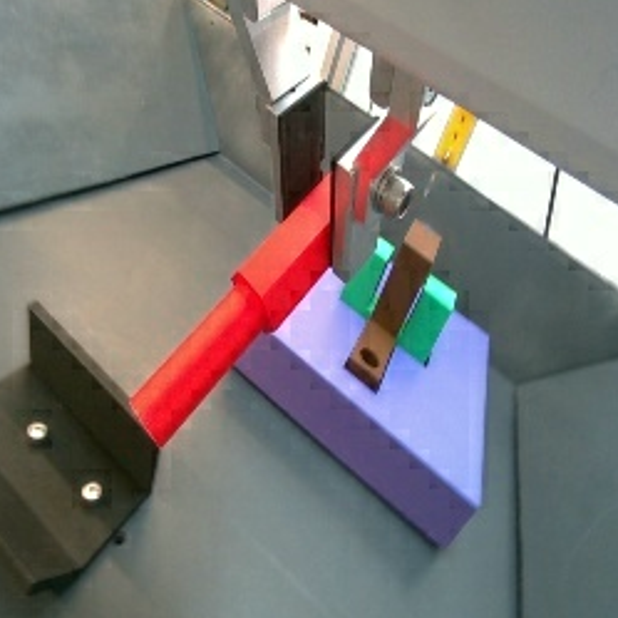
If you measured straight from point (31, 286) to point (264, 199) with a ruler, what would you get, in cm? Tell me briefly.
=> The segment joining point (31, 286) and point (264, 199) has a length of 34.4 cm.
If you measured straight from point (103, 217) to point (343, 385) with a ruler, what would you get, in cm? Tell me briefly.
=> The segment joining point (103, 217) and point (343, 385) has a length of 30.9 cm.
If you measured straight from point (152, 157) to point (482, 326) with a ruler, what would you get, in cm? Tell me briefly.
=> The segment joining point (152, 157) and point (482, 326) has a length of 49.5 cm.
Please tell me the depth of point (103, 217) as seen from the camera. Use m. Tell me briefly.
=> Along the camera's viewing axis, point (103, 217) is 0.431 m out.
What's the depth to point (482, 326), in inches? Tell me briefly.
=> Along the camera's viewing axis, point (482, 326) is 21.8 in out.
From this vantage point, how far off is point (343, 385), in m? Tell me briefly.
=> Point (343, 385) appears at a camera distance of 0.326 m.
